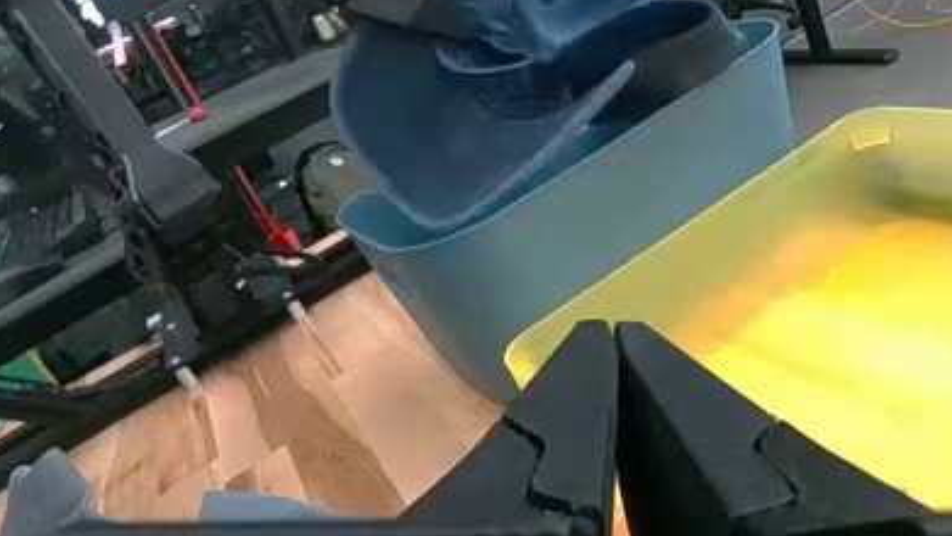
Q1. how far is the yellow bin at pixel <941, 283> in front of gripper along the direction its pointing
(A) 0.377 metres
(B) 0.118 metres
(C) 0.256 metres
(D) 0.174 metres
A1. C

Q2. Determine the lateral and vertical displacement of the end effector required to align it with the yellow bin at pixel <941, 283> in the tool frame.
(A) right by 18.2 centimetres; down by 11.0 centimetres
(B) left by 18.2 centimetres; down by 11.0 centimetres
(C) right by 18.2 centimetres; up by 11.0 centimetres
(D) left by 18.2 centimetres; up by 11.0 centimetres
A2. A

